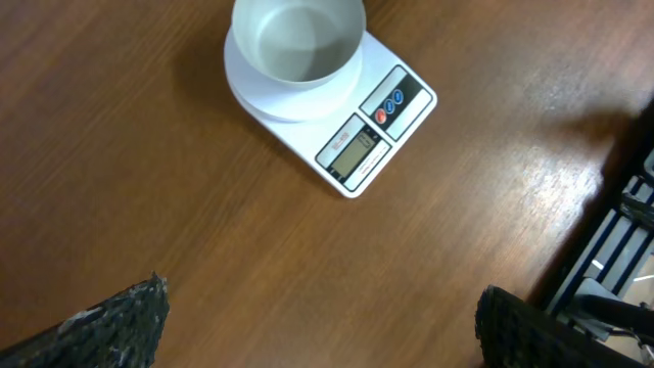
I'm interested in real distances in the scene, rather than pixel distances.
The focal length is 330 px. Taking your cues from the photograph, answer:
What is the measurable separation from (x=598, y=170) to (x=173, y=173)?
48.4cm

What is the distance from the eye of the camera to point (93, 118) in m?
0.37

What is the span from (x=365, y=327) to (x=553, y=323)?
1.008 feet

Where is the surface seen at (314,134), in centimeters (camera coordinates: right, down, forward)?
(-1.4, -5.3, 35.0)

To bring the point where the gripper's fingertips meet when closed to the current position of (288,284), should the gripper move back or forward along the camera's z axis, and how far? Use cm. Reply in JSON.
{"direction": "forward", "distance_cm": 26.0}

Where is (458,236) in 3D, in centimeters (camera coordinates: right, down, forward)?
(14.5, 5.8, 36.6)

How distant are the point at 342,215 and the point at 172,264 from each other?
0.626 feet

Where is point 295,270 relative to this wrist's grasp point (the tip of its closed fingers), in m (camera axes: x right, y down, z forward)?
(-0.033, 0.059, 0.262)

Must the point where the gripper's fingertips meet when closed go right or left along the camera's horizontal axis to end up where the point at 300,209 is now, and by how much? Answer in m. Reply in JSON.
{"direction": "left", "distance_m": 0.028}

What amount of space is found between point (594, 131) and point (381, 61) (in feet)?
0.87

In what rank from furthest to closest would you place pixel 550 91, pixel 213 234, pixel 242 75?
pixel 550 91, pixel 213 234, pixel 242 75

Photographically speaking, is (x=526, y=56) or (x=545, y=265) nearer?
(x=545, y=265)

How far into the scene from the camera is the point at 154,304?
0.09 m

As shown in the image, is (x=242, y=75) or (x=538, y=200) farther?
(x=538, y=200)

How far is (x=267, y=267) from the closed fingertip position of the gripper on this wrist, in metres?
0.28

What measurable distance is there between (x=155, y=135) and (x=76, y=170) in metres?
0.09

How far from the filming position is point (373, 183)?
370 mm

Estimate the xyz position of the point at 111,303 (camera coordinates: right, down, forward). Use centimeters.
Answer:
(-5.0, 2.8, 7.6)

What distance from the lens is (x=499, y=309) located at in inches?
3.47

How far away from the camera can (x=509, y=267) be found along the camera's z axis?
36.5 cm

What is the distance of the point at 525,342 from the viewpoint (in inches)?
3.03

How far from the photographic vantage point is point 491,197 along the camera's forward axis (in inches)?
14.66

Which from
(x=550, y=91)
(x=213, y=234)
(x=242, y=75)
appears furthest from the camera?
(x=550, y=91)

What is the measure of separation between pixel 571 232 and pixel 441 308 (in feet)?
0.56

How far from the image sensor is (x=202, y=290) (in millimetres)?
352

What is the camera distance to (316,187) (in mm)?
367

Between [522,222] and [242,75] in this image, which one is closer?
[242,75]
